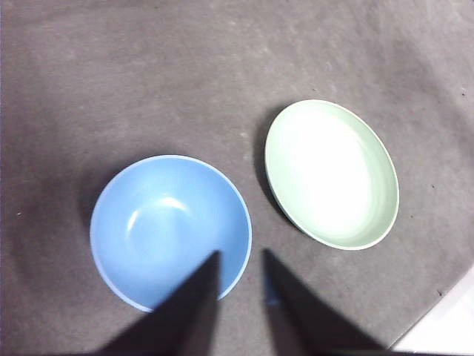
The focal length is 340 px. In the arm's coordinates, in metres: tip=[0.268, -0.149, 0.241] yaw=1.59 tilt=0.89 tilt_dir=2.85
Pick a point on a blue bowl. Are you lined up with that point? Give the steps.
Blue bowl: pixel (168, 211)
Spot straight below the gripper: (157, 315)
Offset right in the picture ≈ -0.002 m
Offset up in the picture ≈ 0.096 m
Picture right, in the arm's axes = (cos(yaw), sin(yaw)) = (cos(1.59), sin(1.59)) = (-0.019, 1.000)
Picture up, in the arm's axes = (-sin(yaw), cos(yaw)) = (-1.000, -0.019)
Move = offset right × picture right + offset up × picture up = -0.002 × (-0.019, 1.000) + 0.096 × (-1.000, -0.019) = (-0.096, -0.004) m
Goal = tip + move = (0.268, -0.149) + (-0.096, -0.004) = (0.172, -0.153) m
Distance to move = √((-0.096)² + (-0.004)²) = 0.096 m
Lined up (within 0.02 m)? 0.096 ≥ 0.02, so no
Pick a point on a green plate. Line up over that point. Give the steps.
Green plate: pixel (331, 173)
Spot straight below the gripper: (157, 315)
Offset right in the picture ≈ 0.206 m
Offset up in the picture ≈ 0.179 m
Picture right, in the arm's axes = (cos(yaw), sin(yaw)) = (cos(1.59), sin(1.59)) = (-0.019, 1.000)
Picture up, in the arm's axes = (-sin(yaw), cos(yaw)) = (-1.000, -0.019)
Move = offset right × picture right + offset up × picture up = 0.206 × (-0.019, 1.000) + 0.179 × (-1.000, -0.019) = (-0.183, 0.203) m
Goal = tip + move = (0.268, -0.149) + (-0.183, 0.203) = (0.085, 0.054) m
Distance to move = √((-0.183)² + 0.203²) = 0.273 m
Lined up already (within 0.02 m)? 0.273 ≥ 0.02, so no
